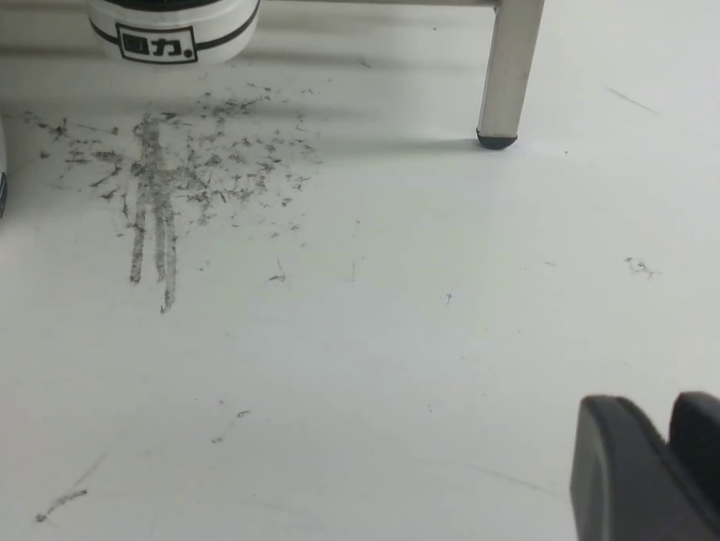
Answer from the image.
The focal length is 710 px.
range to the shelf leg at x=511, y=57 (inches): 13.7
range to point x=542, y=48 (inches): 18.6
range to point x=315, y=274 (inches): 12.3
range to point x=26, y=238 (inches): 12.6
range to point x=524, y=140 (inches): 15.5
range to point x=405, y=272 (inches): 12.4
